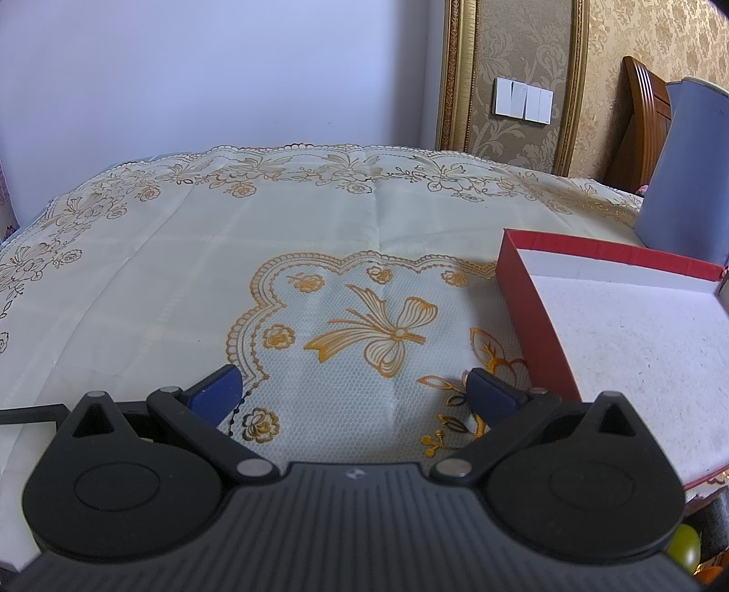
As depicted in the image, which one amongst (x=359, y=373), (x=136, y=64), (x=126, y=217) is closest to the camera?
(x=359, y=373)

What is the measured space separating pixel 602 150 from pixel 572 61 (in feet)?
1.118

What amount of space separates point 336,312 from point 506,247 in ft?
0.402

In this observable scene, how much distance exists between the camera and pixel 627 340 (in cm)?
17.5

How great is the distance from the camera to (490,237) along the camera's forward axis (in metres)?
0.279

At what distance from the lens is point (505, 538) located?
39 mm

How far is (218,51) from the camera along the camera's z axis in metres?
0.573

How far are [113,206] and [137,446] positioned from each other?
15.29 inches

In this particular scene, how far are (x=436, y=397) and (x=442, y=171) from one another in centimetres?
33.4

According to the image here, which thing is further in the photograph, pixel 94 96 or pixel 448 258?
pixel 94 96

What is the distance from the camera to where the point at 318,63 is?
2.087ft

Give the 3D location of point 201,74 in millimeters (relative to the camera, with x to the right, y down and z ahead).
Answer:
(-345, -481, 597)

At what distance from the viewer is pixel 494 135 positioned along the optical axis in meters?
0.702

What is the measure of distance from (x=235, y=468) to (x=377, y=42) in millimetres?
819

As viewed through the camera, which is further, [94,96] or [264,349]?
[94,96]

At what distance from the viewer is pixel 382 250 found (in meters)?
0.253

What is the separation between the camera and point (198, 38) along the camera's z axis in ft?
1.780

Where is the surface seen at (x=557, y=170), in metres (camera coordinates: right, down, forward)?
(0.557, -0.324, 0.769)

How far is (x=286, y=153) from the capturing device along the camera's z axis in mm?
457

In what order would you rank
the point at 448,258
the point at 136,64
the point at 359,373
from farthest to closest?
the point at 136,64
the point at 448,258
the point at 359,373

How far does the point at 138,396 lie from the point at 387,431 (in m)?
0.125

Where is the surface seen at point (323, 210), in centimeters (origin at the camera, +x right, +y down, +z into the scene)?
(-2.9, -7.1, 30.3)

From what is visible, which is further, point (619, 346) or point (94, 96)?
point (94, 96)
